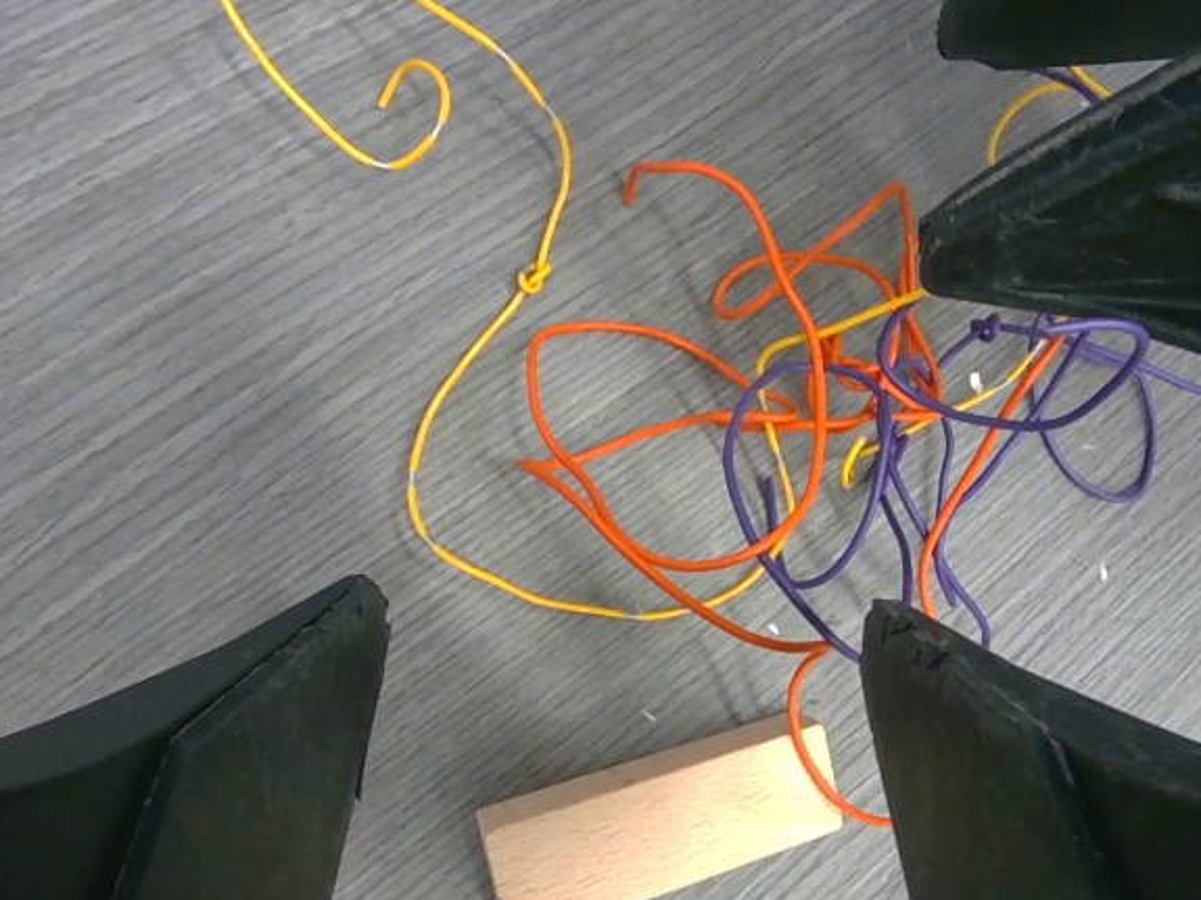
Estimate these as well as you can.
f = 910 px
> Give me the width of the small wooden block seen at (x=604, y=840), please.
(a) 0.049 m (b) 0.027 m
b
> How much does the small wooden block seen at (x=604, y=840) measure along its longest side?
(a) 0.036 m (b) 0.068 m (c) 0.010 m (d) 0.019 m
b
